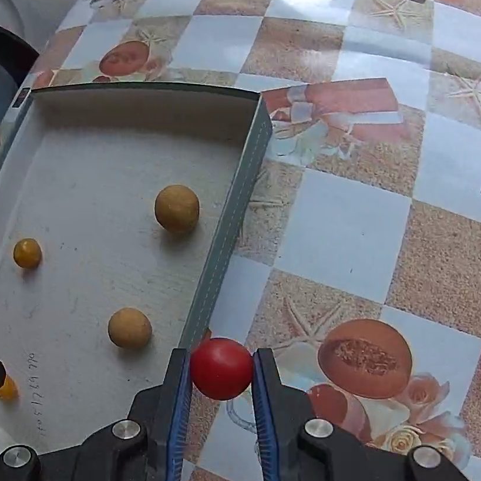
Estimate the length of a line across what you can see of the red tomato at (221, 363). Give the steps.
True span: about 2.1 cm
Opposite edges: (221, 337), (221, 400)
Apparent span = 400 - 337 = 63 px
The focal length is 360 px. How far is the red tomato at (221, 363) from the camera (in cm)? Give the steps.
Depth = focal length * true span / apparent span = 360 * 2.1 / 63 = 12.0 cm
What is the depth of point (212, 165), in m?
0.219
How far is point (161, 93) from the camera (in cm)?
21.5
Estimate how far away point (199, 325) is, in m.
0.190
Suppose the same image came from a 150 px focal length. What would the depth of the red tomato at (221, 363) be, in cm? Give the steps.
Depth = focal length * true span / apparent span = 150 * 2.1 / 63 = 5.0 cm
